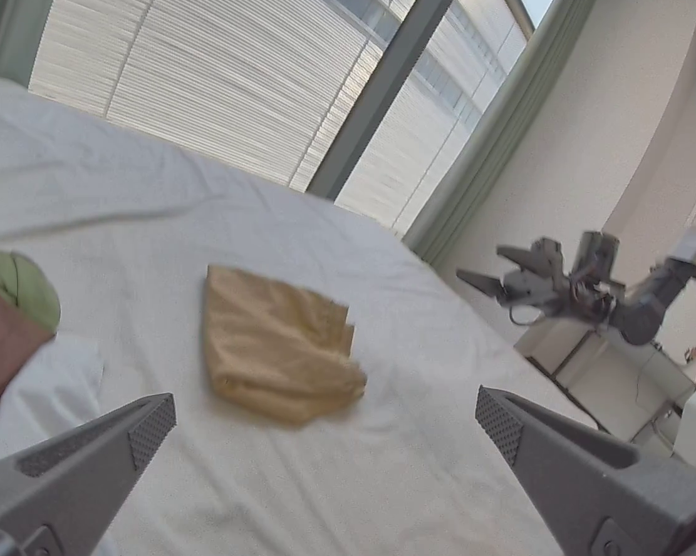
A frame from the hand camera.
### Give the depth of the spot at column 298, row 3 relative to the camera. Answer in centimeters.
Approx. 101 centimeters.

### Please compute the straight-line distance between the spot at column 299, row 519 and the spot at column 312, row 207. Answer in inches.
Approx. 45 inches.

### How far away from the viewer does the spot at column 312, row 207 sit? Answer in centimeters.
Approx. 129 centimeters.

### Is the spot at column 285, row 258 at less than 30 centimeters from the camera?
No.

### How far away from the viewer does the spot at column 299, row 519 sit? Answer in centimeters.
Approx. 29 centimeters.

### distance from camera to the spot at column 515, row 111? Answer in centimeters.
Approx. 180 centimeters.

